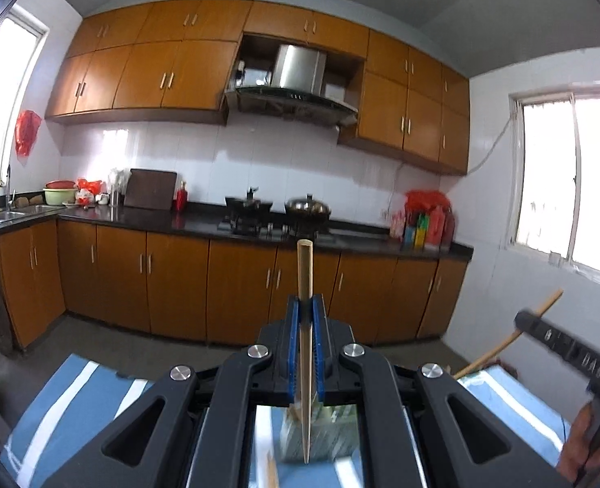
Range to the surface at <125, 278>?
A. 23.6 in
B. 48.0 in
B.
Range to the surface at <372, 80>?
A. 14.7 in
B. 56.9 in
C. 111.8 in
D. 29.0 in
B.
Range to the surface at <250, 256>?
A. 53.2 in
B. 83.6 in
A.
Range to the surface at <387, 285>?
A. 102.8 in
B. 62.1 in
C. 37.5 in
B.
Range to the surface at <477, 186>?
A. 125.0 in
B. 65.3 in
B.
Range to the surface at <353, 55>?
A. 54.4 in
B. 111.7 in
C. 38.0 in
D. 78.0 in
A.
